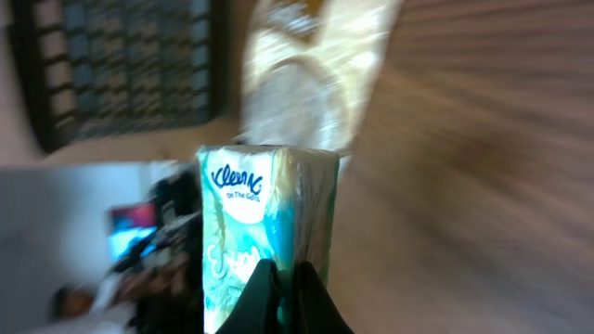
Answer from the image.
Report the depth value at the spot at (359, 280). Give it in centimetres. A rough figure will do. 22 centimetres.
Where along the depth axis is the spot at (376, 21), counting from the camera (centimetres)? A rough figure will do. 17 centimetres.
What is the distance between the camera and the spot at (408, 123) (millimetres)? 166 millimetres.
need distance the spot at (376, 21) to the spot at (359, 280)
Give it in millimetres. 172 millimetres.
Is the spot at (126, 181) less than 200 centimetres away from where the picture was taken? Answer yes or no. No.
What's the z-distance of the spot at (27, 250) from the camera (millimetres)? 3356 millimetres.
